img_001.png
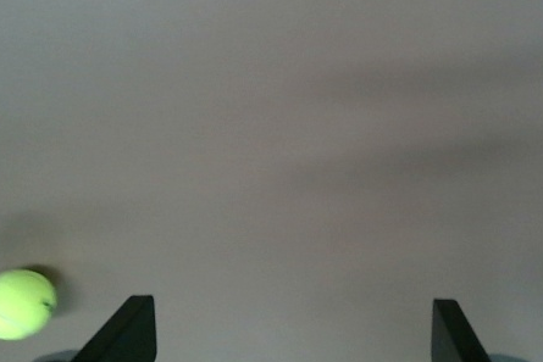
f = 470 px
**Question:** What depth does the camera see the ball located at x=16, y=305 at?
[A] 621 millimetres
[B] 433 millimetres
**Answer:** [B] 433 millimetres

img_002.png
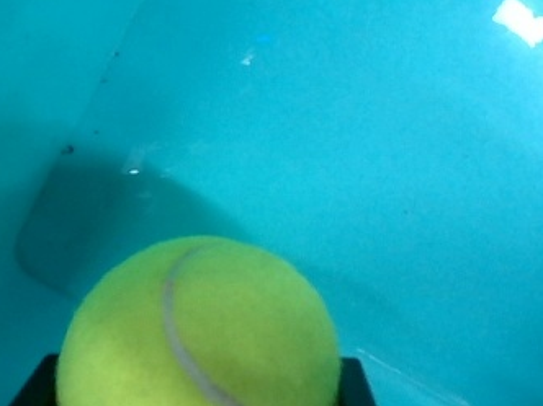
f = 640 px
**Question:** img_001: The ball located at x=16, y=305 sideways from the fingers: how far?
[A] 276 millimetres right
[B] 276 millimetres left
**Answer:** [B] 276 millimetres left

